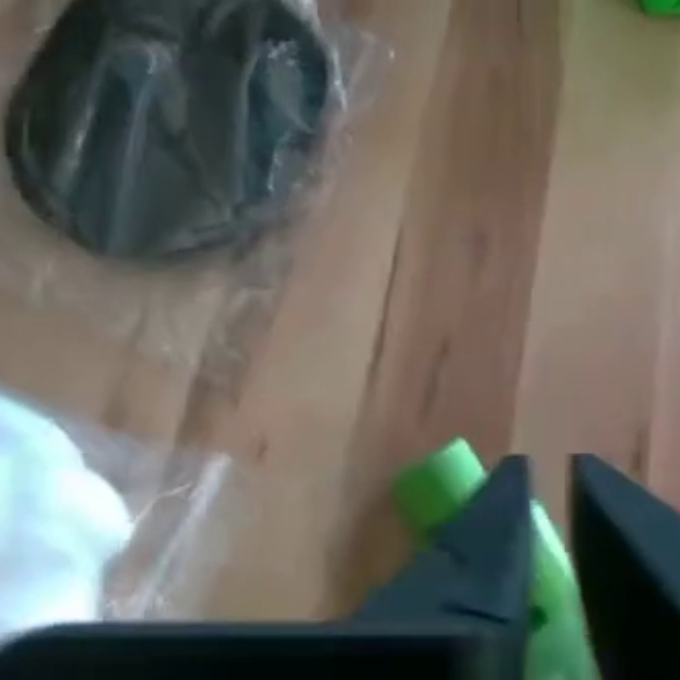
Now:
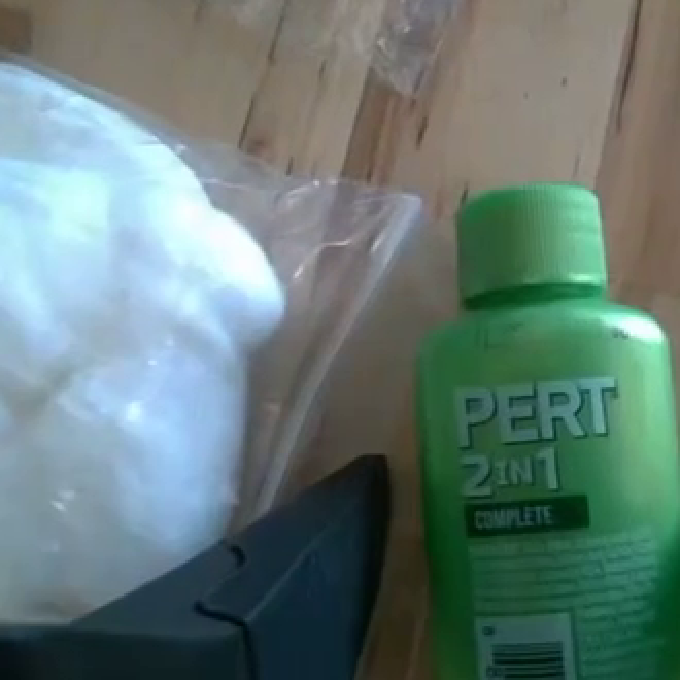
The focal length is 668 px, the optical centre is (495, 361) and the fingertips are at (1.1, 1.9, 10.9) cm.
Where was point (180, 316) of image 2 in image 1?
[58, 548]
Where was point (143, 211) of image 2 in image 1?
[35, 480]
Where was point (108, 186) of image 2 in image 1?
[10, 464]
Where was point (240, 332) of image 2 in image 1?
[99, 554]
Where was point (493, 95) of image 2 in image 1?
[284, 384]
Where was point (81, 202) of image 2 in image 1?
out of view
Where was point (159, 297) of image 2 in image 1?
[44, 538]
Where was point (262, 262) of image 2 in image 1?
[119, 507]
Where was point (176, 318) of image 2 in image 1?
[55, 550]
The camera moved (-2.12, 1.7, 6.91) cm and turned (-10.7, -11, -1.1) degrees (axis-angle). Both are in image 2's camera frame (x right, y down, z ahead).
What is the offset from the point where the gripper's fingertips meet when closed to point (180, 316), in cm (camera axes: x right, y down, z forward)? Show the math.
Same point in image 1: (58, 548)
Lens distortion: small
Corrected for the turn = (58, 548) rotated by (10.7, 11, 1.1) degrees = (231, 401)
Disparity in y = 401 − 316 = 85 px
Pixels from centre = 401 − 361 = 40 px
Depth = (focal length × move down − pixels from centre × move ahead) / disparity = (668 × 1.7 − 40 × 6.91) / 85 = (1135.6 − 276.4) / 85 = 859.2 / 85 = 10.1 cm
Right of the camera = (x − centre x) × depth / focal length = (180 − 495) × 10.1 / 668 = -4.8 cm
Down from the camera = (y − centre y) × depth / focal length = (316 − 361) × 10.1 / 668 = -0.7 cm
Offset = (right, down, depth) − fingertips = (-4.8, -0.7, 10.1) − (1.1, 1.9, 10.9) = (-5.9, -2.6, -0.8) cm
Would the fingertips close on that exact spot? no
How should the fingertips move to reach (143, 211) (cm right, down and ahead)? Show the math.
Same point in image 1: (35, 480)
Lens distortion: small
Corrected for the turn = (35, 480) rotated by (10.7, 11, 1.1) degrees = (208, 341)
Disparity in y = 341 − 211 = 130 px
Pixels from centre = 341 − 361 = -20 px
Depth = (focal length × move down − pixels from centre × move ahead) / disparity = (668 × 1.7 − (-20) × 6.91) / 130 = (1135.6 − (-138.2)) / 130 = 1273.8 / 130 = 9.8 cm
Right of the camera = (x − centre x) × depth / focal length = (143 − 495) × 9.8 / 668 = -5.2 cm
Down from the camera = (y − centre y) × depth / focal length = (211 − 361) × 9.8 / 668 = -2.2 cm
Offset = (right, down, depth) − fingertips = (-5.2, -2.2, 9.8) − (1.1, 1.9, 10.9) = (-6.3, -4.1, -1.1) cm
Would the fingertips close on that exact spot? no
